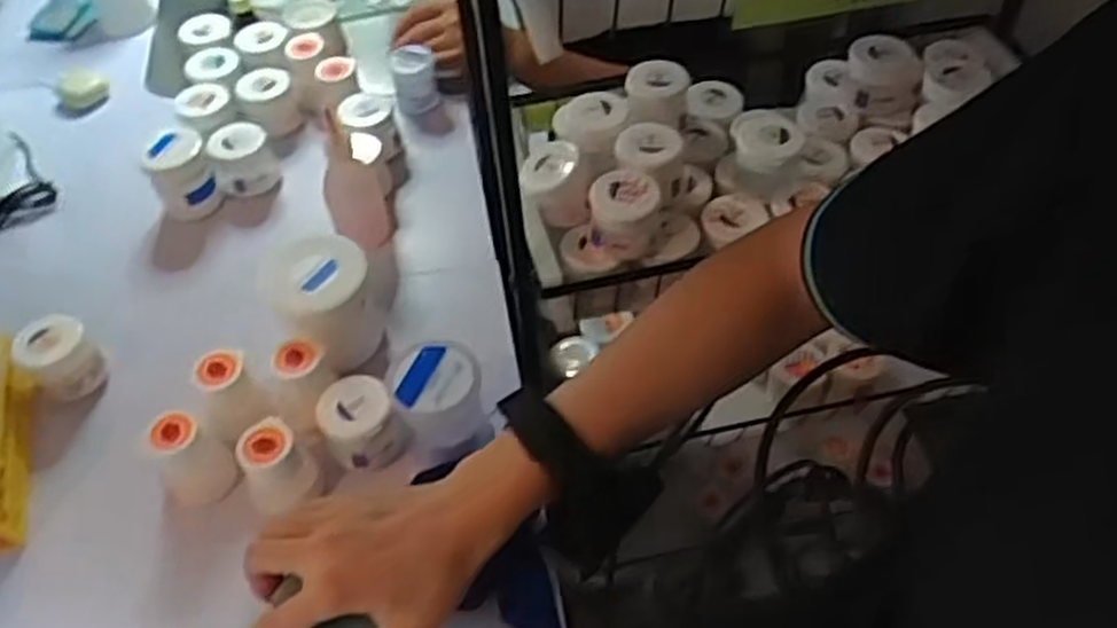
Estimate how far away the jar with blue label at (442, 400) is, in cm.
62.6
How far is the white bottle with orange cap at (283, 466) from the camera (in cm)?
60.8
